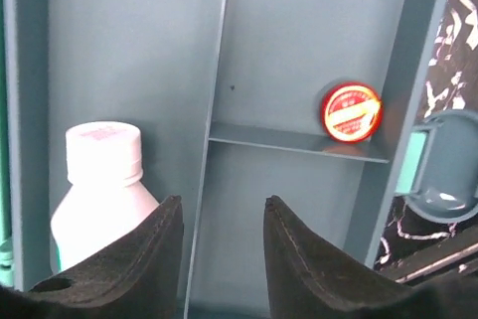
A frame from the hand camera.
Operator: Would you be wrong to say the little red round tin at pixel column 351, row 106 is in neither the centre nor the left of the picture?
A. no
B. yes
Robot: A.
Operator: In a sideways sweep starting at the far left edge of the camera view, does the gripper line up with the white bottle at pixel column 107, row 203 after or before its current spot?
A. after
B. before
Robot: B.
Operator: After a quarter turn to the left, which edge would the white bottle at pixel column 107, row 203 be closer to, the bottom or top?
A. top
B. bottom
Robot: B.
